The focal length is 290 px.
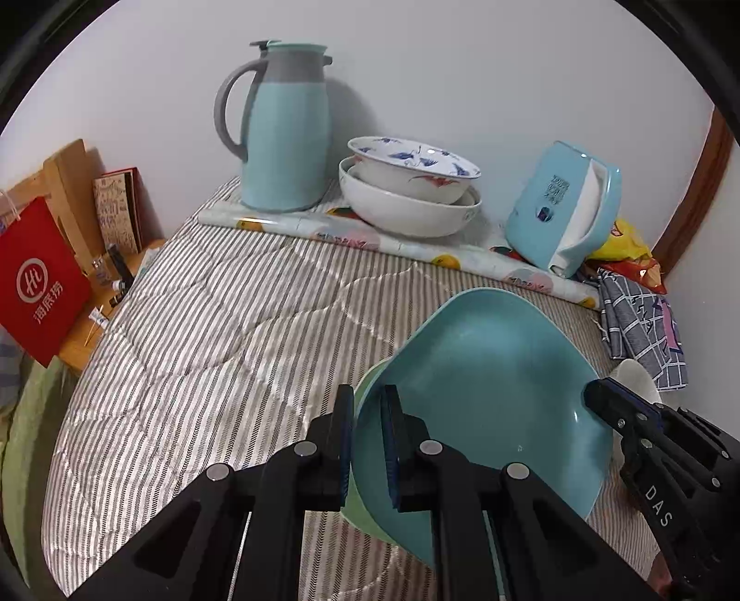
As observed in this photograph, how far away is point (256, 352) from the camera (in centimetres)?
23.4

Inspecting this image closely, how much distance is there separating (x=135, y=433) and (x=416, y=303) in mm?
299

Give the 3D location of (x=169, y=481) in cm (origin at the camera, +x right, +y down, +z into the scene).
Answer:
(-14.8, 12.1, 15.0)

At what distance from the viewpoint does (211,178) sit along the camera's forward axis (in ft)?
1.488

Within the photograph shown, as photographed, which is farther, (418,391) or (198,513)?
(418,391)

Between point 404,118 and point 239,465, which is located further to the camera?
point 404,118

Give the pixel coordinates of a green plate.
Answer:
(368, 503)

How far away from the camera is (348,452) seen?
8.6 centimetres

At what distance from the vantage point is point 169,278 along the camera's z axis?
0.877 feet

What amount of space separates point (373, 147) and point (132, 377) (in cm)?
42.0

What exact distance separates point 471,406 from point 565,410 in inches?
2.66

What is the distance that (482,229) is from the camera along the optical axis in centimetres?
42.6

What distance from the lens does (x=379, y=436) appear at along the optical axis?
4.49 inches

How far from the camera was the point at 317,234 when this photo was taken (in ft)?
1.054

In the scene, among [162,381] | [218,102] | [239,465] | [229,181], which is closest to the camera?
[239,465]

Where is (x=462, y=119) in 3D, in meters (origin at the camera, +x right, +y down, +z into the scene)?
(0.153, -0.321, 0.349)

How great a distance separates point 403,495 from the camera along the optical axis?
0.067m

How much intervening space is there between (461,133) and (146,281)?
1.630ft
